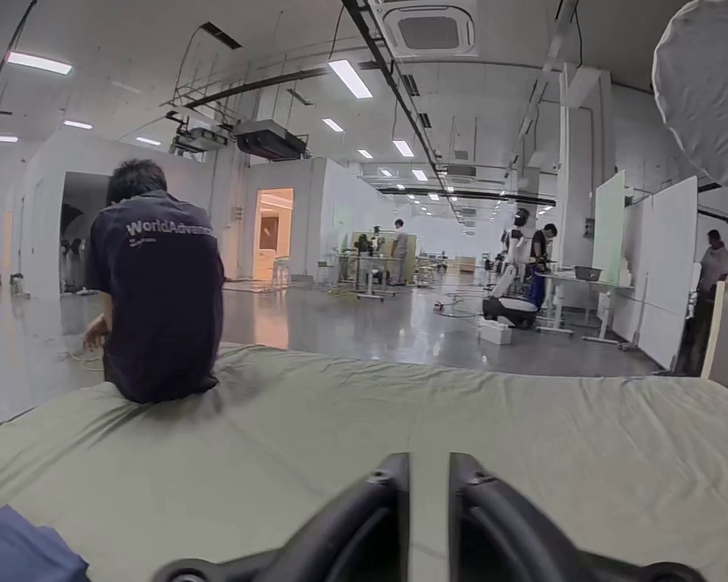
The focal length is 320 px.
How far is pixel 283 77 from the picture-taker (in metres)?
4.783

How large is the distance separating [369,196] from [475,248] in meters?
2.779

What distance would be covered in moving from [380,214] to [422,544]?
293.87 inches

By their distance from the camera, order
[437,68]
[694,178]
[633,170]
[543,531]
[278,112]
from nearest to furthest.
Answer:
[543,531] → [694,178] → [633,170] → [437,68] → [278,112]

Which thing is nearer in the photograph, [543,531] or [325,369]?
[543,531]

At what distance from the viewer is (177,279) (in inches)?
27.70

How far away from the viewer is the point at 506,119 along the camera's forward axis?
611.6cm

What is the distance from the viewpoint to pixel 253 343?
10.153 ft

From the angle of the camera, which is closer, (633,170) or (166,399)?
(166,399)

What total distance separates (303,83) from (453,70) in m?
3.183

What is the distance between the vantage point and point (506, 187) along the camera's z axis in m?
6.755

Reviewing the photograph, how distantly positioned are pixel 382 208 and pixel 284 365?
6.847m

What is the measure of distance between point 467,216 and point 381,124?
306.9 centimetres

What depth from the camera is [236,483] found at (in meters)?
0.424

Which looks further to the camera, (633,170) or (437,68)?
(437,68)

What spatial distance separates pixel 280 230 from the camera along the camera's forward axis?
24.553ft

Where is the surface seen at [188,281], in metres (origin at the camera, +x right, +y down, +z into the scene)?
(-0.434, -0.029, 0.730)

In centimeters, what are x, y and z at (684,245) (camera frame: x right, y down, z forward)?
(268.7, -47.5, 179.4)

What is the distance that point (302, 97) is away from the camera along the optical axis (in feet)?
22.063

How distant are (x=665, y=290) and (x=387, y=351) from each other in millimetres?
2775

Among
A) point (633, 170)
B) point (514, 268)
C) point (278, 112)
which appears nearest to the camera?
point (514, 268)

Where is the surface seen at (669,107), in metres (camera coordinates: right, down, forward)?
(1.110, -0.763, 0.714)

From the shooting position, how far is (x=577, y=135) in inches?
186.78
